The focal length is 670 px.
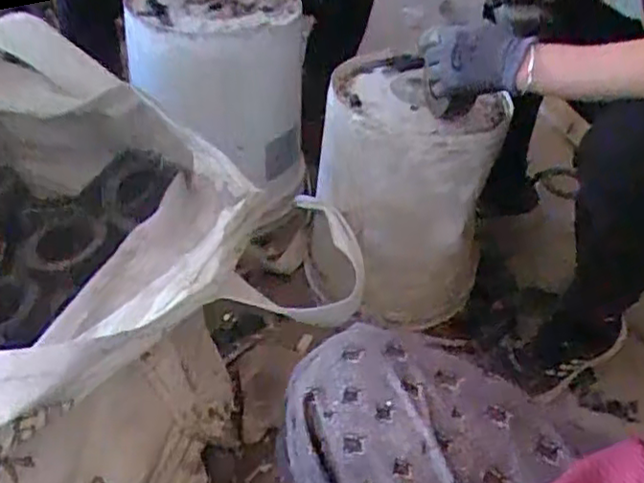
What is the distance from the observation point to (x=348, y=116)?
89.8cm

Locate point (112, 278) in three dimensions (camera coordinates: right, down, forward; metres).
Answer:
(-0.228, 0.040, 0.728)

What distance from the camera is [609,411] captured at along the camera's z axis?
3.412ft

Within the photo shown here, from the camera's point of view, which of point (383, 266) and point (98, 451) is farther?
point (383, 266)

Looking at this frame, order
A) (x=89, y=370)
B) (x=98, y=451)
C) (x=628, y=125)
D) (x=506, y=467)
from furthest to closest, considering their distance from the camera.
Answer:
(x=628, y=125) > (x=98, y=451) > (x=89, y=370) > (x=506, y=467)

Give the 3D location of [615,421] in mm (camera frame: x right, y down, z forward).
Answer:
(461, 282, 1046)

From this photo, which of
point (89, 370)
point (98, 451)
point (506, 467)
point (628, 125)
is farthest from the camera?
point (628, 125)

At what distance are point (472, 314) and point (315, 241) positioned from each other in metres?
0.31

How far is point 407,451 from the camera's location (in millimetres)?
403

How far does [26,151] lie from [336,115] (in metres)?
0.51

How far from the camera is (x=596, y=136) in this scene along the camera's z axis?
0.77m

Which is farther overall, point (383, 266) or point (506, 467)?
point (383, 266)

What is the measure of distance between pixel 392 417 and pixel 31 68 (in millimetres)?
763

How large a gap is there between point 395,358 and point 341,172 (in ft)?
1.64

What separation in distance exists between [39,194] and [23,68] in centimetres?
29.4

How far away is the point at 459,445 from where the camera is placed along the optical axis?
0.40 m

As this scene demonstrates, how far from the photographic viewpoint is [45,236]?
3.206 ft

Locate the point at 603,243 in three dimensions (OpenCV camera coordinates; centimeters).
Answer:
(38.1, 0.3, 90.3)

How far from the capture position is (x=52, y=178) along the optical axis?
111.4 centimetres

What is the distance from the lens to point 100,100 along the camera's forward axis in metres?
0.88

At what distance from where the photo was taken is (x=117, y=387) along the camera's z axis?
0.72 m

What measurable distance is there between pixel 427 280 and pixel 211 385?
1.202 feet

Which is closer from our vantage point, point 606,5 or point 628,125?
point 628,125
